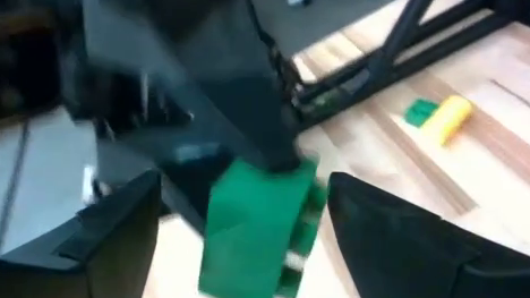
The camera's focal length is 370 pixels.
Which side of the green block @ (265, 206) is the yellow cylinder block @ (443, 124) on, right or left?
right
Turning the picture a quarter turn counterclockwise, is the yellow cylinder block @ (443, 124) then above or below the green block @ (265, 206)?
above
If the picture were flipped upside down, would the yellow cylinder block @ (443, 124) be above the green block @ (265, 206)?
no
